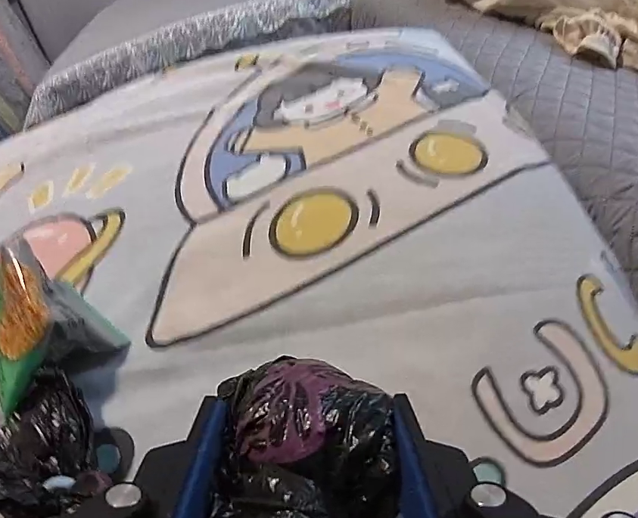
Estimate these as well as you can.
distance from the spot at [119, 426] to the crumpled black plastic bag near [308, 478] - 120 mm.
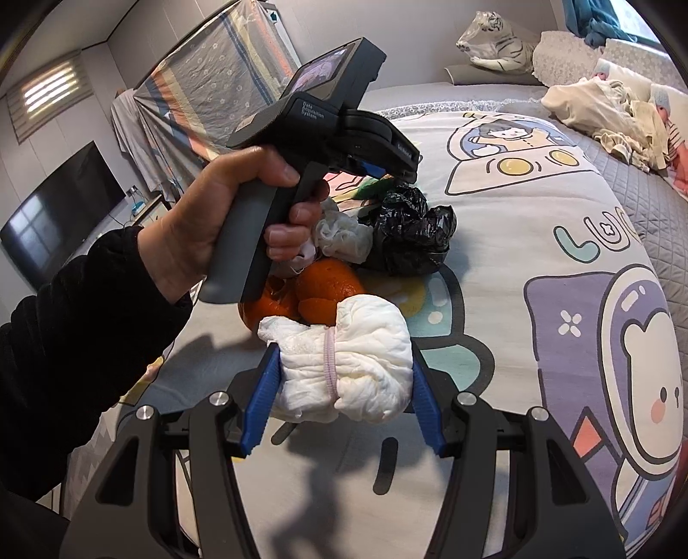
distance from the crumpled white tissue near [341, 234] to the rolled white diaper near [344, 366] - 110 mm.
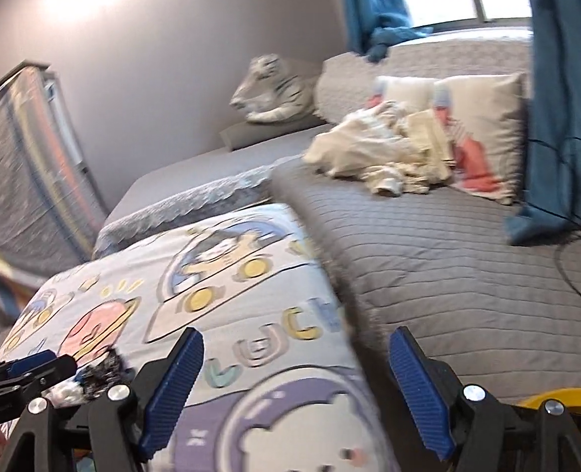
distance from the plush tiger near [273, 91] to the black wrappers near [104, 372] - 2104 mm.
